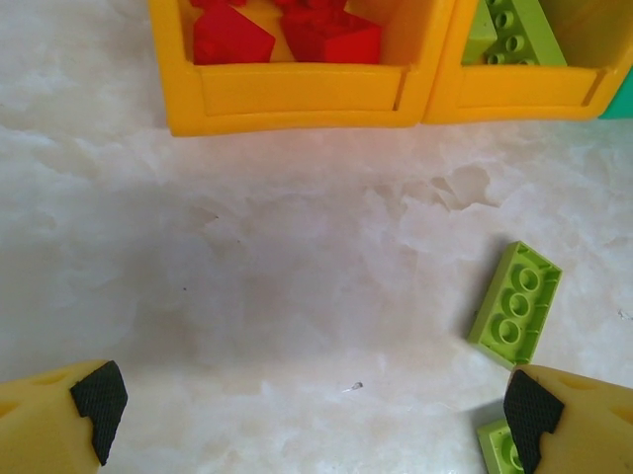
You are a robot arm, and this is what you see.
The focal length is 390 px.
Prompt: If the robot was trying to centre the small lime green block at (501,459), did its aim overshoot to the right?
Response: No.

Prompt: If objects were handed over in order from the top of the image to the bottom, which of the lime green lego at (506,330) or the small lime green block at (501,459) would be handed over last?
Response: The small lime green block.

